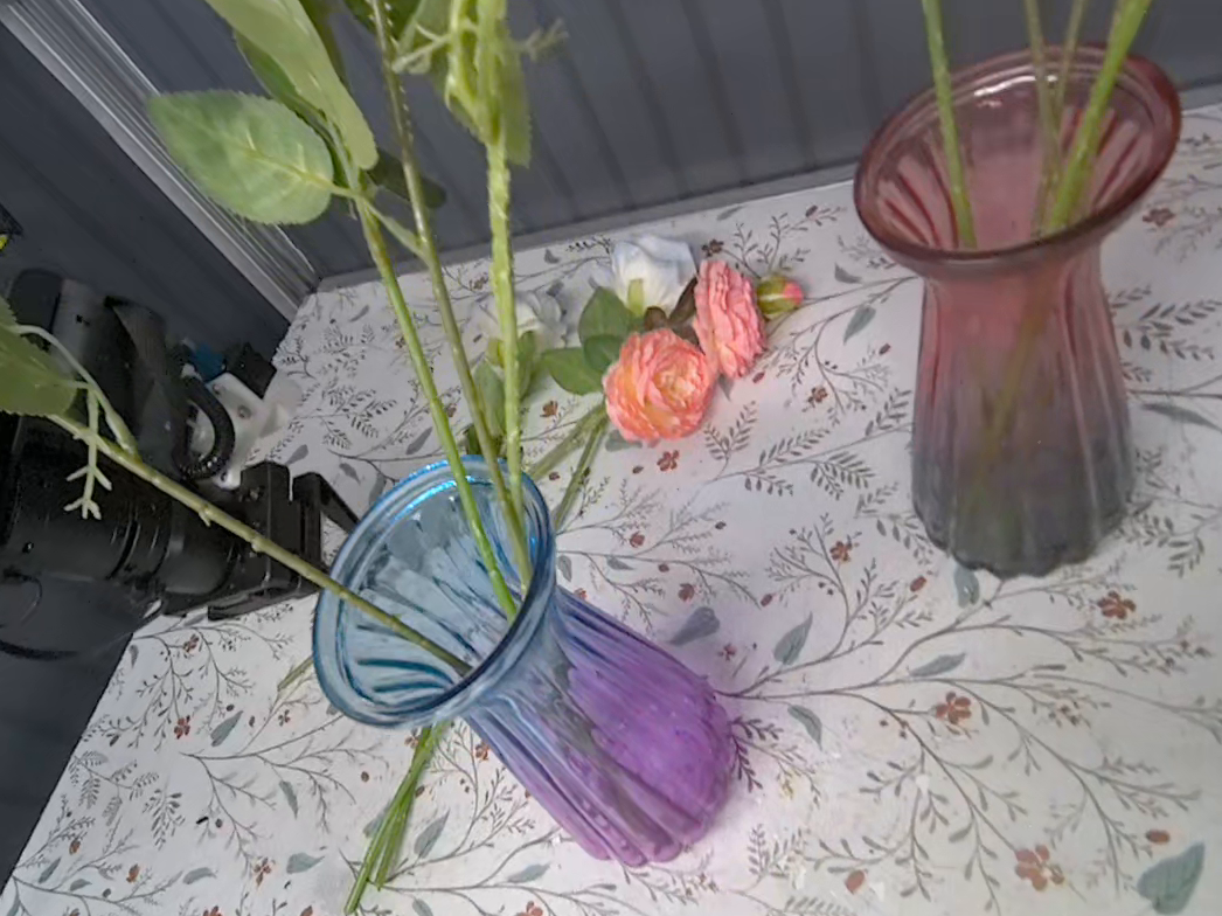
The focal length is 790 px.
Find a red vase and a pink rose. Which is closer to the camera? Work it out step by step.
Red vase: pixel (1019, 388), depth ≈ 31.2 cm
Pink rose: pixel (660, 379), depth ≈ 52.6 cm
Compare the depths: 31.2 < 52.6
Answer: red vase
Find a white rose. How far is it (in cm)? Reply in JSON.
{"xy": [652, 266], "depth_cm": 57.6}
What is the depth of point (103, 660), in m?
0.756
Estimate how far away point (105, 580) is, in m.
0.373
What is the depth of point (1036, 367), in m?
0.304
